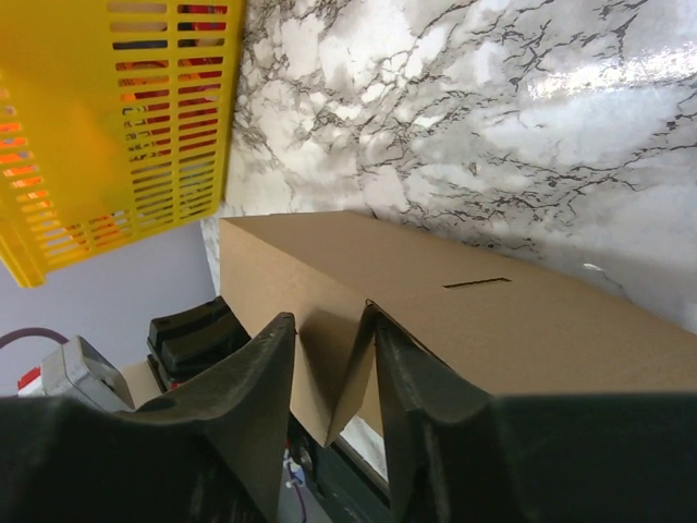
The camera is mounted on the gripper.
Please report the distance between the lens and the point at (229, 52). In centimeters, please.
38.4
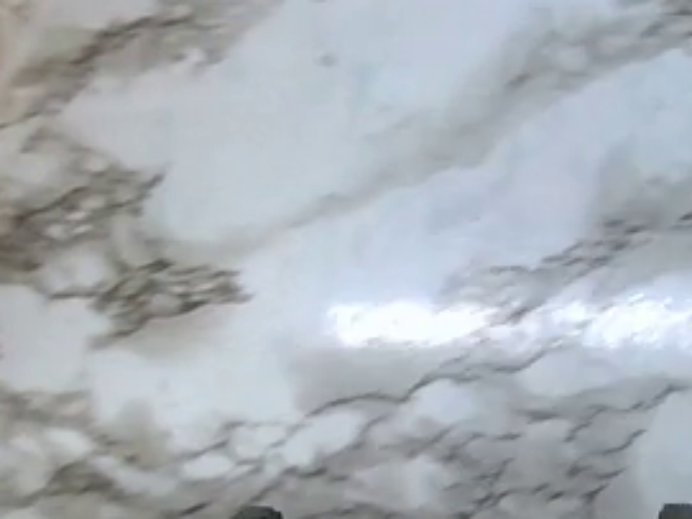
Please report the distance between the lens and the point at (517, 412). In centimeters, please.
29.1
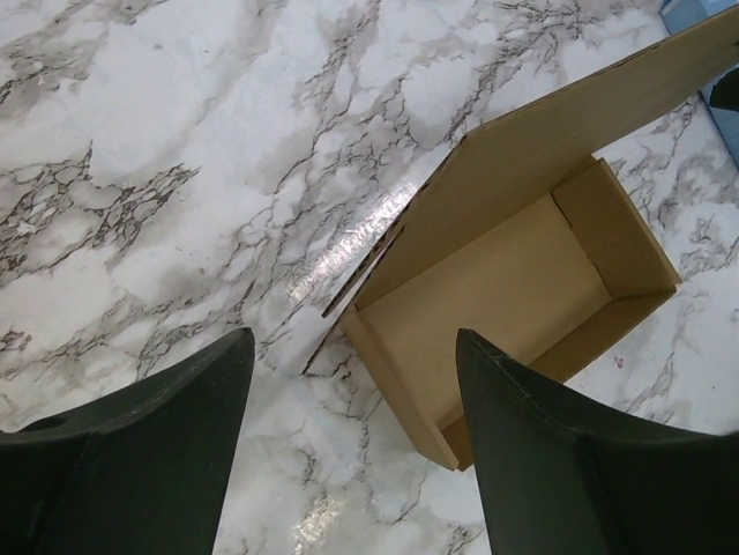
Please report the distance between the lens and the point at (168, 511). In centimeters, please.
8.9
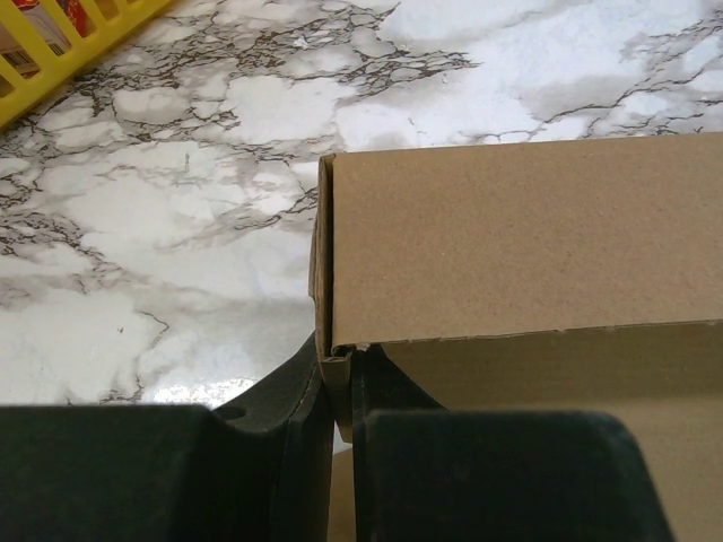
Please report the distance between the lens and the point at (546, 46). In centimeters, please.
22.4
